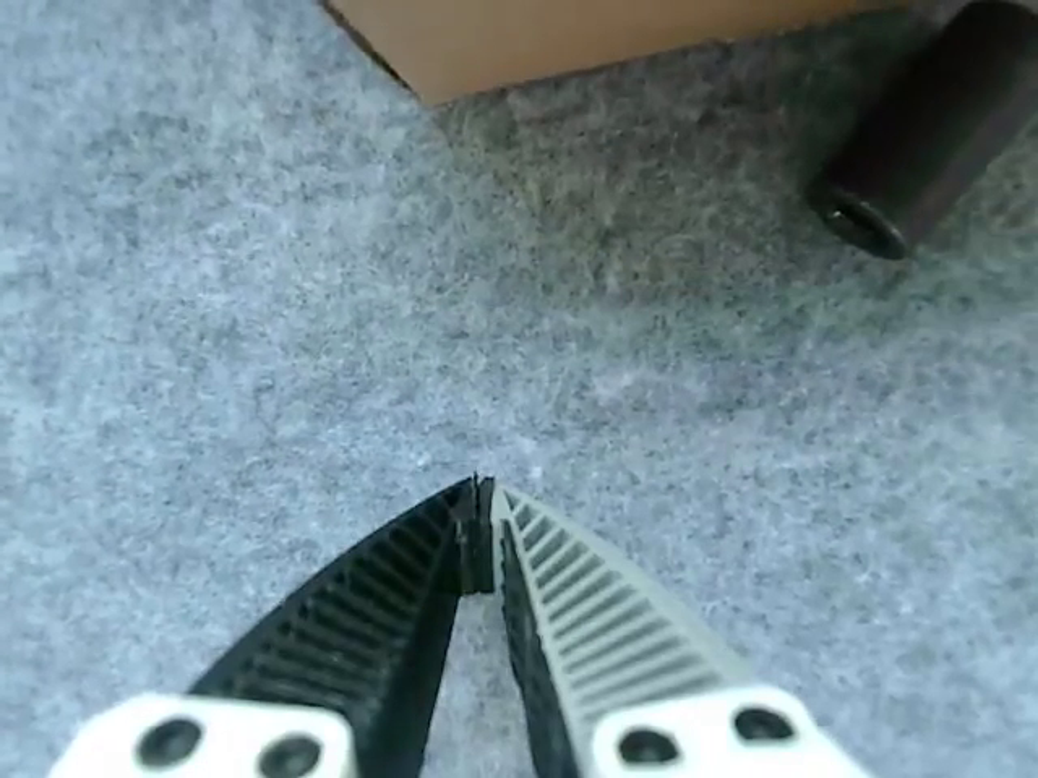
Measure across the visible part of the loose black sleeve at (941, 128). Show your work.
Actual size: about 1.8 cm
Edges: (891, 83), (985, 168)
Size in pixels = sqrt((985 - 891)^2 + (168 - 83)^2) = 127 px
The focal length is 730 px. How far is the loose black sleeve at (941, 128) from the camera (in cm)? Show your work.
Depth = focal length * actual size / size in pixels = 730 * 1.8 / 127 = 10.3 cm
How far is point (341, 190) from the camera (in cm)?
12.4
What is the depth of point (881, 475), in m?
0.121
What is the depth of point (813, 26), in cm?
11.4
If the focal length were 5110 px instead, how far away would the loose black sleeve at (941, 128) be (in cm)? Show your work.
Depth = focal length * actual size / size in pixels = 5110 * 1.8 / 127 = 72.4 cm
